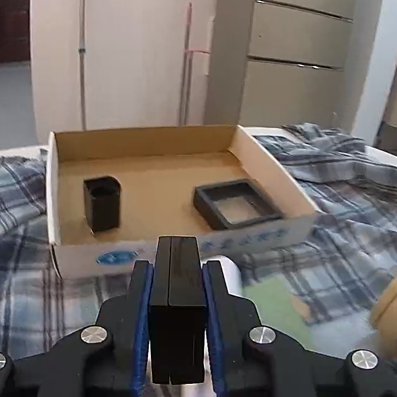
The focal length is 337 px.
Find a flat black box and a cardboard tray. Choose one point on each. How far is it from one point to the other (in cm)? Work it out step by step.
Flat black box: pixel (176, 322), depth ≈ 8.9 cm
Cardboard tray: pixel (68, 197), depth ≈ 33.5 cm
Difference across the image ≈ 11.5 cm
Depth difference = 33.5 - 8.9 = 24.6 cm
Distance = sqrt(difference across the image^2 + depth difference^2) = sqrt(11.5^2 + 24.6^2) = 27.2 cm
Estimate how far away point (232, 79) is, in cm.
147.6
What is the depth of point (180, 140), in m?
0.421
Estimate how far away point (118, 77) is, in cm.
166.8
